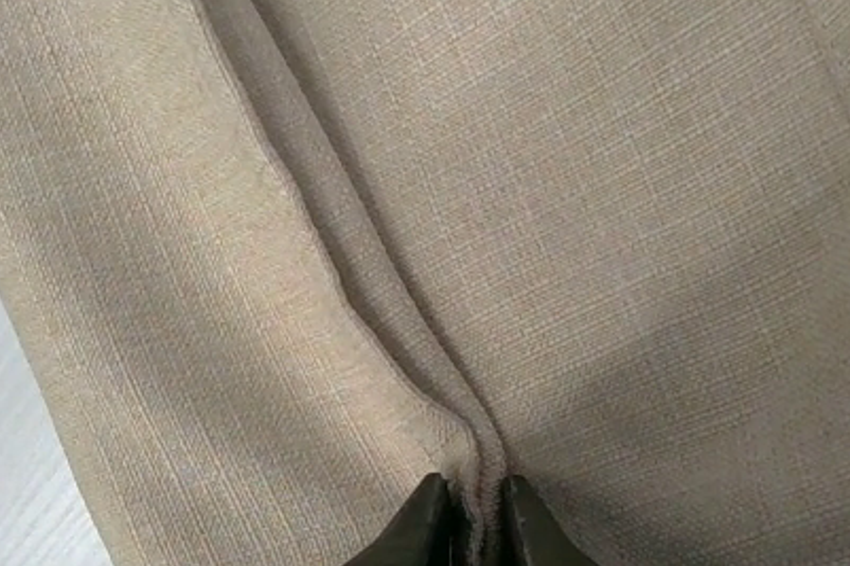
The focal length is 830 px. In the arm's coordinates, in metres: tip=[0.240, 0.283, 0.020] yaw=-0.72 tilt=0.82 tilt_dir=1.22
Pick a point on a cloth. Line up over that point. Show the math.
Cloth: pixel (367, 189)
Spot straight below the gripper: (471, 495)
Gap right in the image: about -0.021 m
Gap up in the image: about 0.055 m
Image right, in the arm's axes = (cos(yaw), sin(yaw)) = (cos(-0.72), sin(-0.72)) = (0.752, -0.659)
Image up, in the arm's axes = (-sin(yaw), cos(yaw)) = (0.659, 0.752)
Move = gap right * image right + gap up * image up = -0.021 * (0.752, -0.659) + 0.055 * (0.659, 0.752) = (0.020, 0.055) m
Goal = tip + move = (0.240, 0.283) + (0.020, 0.055) = (0.260, 0.338) m
Distance to move = sqrt(0.020^2 + 0.055^2) = 0.059 m
Lined up to begin with (within 0.02 m)? 0.059 >= 0.02, so no
